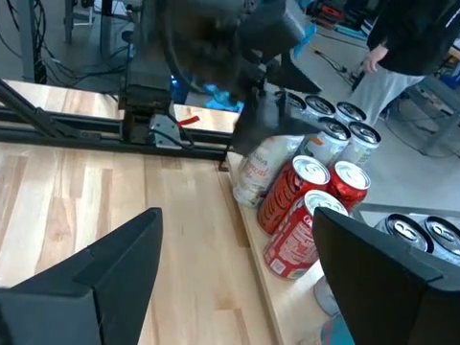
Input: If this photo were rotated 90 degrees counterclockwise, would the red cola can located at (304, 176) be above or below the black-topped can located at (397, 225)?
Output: below
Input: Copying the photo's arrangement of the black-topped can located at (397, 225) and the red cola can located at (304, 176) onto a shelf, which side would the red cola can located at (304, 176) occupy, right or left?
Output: left
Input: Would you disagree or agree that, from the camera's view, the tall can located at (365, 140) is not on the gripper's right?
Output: disagree
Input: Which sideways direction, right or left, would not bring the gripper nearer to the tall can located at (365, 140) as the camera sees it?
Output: left
